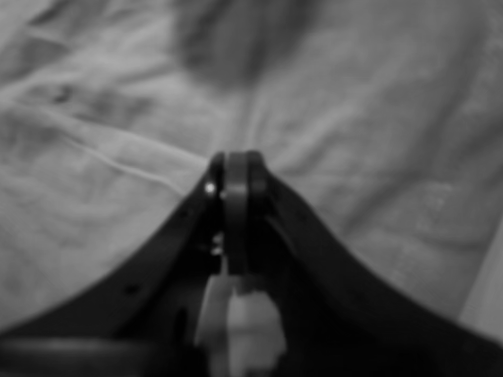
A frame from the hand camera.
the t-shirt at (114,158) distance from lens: 157 millimetres
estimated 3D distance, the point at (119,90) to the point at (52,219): 94 millimetres
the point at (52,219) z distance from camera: 180 millimetres
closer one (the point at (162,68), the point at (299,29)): The point at (299,29)
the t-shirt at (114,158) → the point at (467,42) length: 162 millimetres
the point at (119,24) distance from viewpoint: 167 millimetres
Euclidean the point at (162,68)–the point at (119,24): 49 millimetres
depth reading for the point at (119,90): 160 millimetres
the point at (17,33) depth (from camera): 200 millimetres
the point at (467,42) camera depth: 99 millimetres
